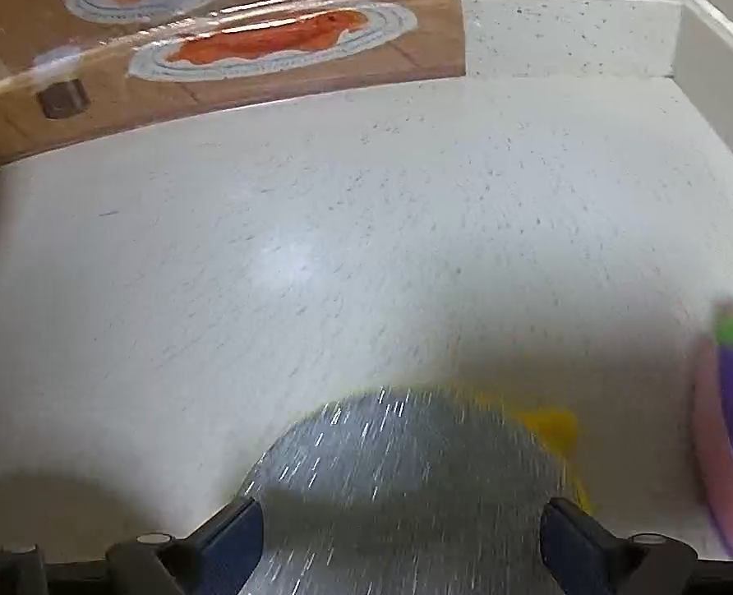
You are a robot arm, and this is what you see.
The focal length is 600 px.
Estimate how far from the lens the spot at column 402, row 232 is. Approx. 0.262 meters
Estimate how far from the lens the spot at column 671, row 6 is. Approx. 0.309 meters
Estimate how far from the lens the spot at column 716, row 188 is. Approx. 0.268 meters
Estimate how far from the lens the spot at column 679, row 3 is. Approx. 0.308 meters
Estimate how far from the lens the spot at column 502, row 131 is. Approx. 0.311 meters
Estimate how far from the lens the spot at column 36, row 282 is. Approx. 0.271 meters
